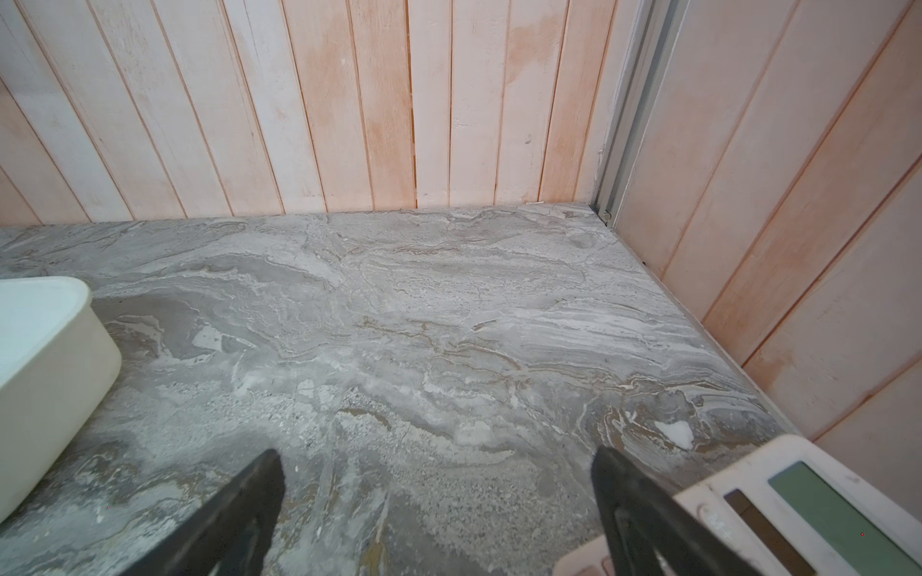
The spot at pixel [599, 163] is 5 centimeters above the counter.
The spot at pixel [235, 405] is 0 centimeters above the counter.
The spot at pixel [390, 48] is 17 centimeters above the counter.
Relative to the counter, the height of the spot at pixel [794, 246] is 7 centimeters.
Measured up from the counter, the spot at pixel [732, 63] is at 17 centimeters.
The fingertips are 11 centimeters off the counter.
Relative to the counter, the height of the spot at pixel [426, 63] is 16 centimeters.
